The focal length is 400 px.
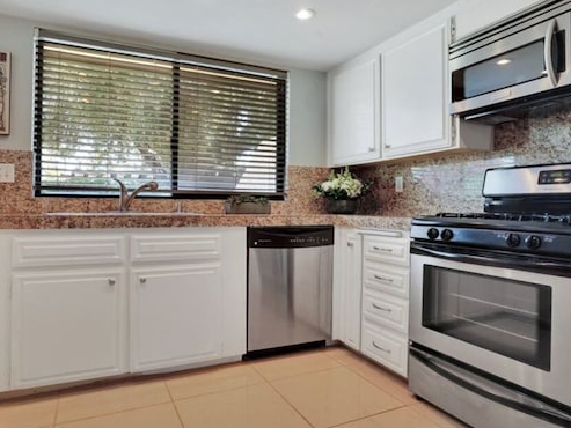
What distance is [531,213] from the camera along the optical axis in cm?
196

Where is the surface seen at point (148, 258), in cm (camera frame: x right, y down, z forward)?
(-72, 23, 208)

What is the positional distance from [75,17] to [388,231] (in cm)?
220

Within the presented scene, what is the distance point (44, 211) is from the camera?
236 centimetres

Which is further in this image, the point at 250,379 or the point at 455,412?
the point at 250,379

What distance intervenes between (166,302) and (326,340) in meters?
1.10

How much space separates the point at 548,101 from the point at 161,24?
2.10 meters

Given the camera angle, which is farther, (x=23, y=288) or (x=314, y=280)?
(x=314, y=280)

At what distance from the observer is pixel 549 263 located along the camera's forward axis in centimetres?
144

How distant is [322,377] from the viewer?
222cm

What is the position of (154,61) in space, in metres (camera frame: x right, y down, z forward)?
(-0.90, -1.05, 2.68)

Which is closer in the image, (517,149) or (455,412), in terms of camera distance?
(455,412)

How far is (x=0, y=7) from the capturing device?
7.09 feet

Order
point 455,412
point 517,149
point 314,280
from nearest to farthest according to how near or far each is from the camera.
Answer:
point 455,412, point 517,149, point 314,280

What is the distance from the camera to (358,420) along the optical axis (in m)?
1.80

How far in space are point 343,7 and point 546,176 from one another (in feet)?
4.43

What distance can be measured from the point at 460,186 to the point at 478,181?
0.40ft

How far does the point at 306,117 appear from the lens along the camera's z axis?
320 cm

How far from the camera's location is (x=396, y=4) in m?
2.15

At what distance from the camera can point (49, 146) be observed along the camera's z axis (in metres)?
2.40

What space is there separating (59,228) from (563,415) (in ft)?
7.17

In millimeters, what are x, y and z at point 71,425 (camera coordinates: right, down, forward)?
(-925, 911, 1704)

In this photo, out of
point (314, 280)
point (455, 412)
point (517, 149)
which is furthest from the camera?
point (314, 280)
